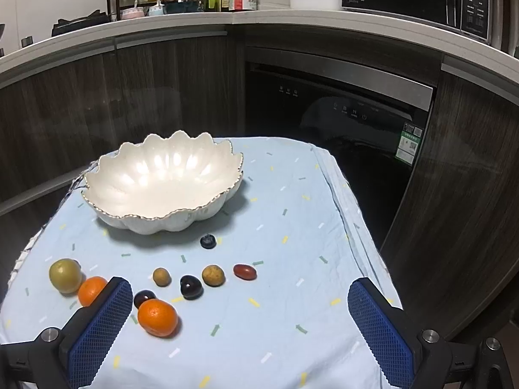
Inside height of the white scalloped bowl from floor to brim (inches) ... 2
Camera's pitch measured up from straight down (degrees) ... 55
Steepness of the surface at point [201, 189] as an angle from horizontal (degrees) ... 3
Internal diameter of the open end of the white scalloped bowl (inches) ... 11
